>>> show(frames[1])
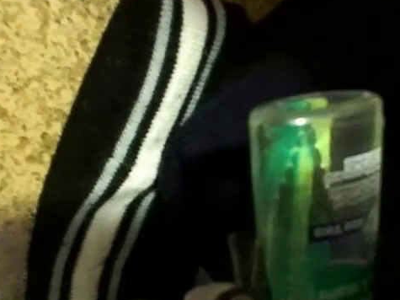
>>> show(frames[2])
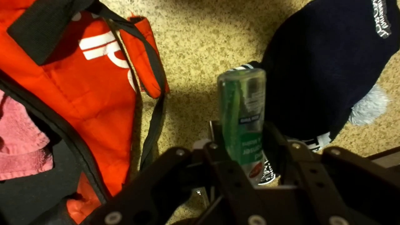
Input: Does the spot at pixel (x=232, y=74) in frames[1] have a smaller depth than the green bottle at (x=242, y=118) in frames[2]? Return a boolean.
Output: false
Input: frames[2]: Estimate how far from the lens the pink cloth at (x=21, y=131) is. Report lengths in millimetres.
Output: about 269 mm
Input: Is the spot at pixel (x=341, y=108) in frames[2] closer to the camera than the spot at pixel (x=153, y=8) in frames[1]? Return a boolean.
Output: false
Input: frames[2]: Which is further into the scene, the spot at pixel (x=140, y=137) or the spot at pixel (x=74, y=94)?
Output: the spot at pixel (x=140, y=137)
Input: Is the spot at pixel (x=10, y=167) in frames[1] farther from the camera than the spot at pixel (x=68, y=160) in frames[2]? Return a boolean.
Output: false
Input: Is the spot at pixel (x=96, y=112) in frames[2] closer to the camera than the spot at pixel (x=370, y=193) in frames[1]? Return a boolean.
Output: false
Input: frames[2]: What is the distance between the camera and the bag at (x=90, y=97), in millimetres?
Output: about 252 mm
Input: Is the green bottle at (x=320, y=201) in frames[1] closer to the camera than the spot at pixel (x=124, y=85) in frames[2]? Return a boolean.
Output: true
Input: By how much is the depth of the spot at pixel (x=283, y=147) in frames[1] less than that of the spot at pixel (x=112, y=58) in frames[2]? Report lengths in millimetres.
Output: 135 mm
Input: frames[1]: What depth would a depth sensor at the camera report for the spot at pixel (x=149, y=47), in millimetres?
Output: about 260 mm
